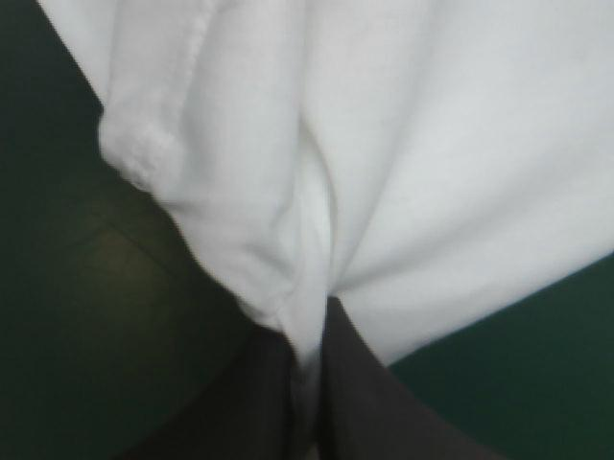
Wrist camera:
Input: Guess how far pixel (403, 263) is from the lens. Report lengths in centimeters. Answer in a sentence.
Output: From the viewpoint of this photo, pixel (403, 263) is 13.3 centimeters away.
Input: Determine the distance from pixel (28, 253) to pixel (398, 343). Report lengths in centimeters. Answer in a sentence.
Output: Taking depth into account, pixel (28, 253) and pixel (398, 343) are 11.8 centimeters apart.
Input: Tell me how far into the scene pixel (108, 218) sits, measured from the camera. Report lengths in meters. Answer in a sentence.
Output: Pixel (108, 218) has a depth from the camera of 0.150 meters.
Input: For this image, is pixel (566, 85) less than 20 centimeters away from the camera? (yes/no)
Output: yes
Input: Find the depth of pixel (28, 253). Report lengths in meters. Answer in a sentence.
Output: From the lens, pixel (28, 253) is about 0.152 meters away.
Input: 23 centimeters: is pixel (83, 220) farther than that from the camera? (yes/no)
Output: no
